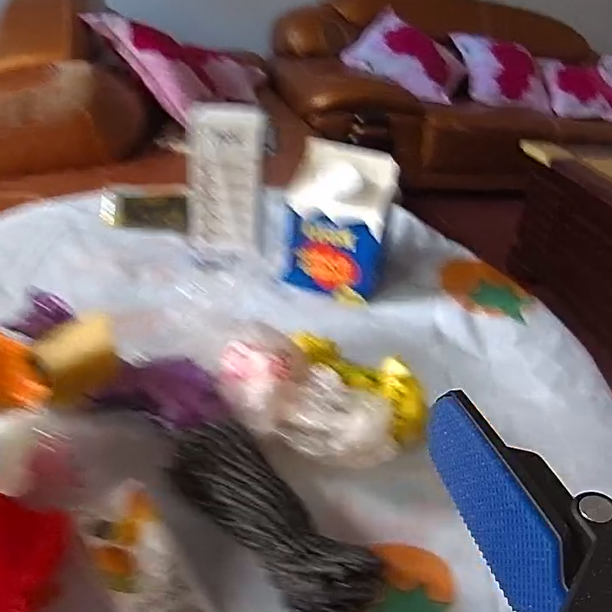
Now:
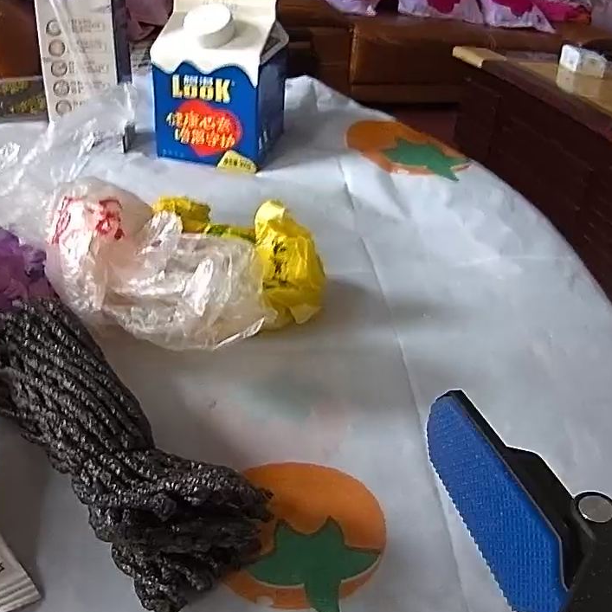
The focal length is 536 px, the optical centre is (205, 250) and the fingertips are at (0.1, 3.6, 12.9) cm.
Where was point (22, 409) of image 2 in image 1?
[218, 502]
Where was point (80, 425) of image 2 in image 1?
[269, 517]
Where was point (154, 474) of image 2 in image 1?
[324, 551]
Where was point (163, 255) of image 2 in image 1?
[326, 400]
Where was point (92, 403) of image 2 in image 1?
[277, 502]
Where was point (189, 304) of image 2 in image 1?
[344, 438]
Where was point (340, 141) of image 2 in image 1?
[434, 281]
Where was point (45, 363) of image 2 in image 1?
[237, 470]
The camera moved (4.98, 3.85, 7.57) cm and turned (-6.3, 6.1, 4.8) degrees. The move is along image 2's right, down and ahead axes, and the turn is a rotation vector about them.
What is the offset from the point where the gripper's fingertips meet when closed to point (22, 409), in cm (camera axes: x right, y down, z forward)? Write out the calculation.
Same point in image 1: (218, 502)
Lens distortion: too large to triangulate
Depth ≈ 16.2 cm
Right of the camera ≈ -6.0 cm
Down from the camera ≈ 5.2 cm
Offset = (right, down, depth) - fingertips = (-6.0, 5.2, 16.2) - (0.1, 3.6, 12.9) = (-6.1, 1.6, 3.3) cm
Is that point where the fingertips would close? no
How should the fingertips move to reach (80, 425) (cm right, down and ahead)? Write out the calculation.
Same point in image 1: (269, 517)
Lens distortion: too large to triangulate
Depth ≈ 14.8 cm
Right of the camera ≈ -3.7 cm
Down from the camera ≈ 5.1 cm
Offset = (right, down, depth) - fingertips = (-3.7, 5.1, 14.8) - (0.1, 3.6, 12.9) = (-3.8, 1.5, 1.9) cm
Is that point where the fingertips would close? no
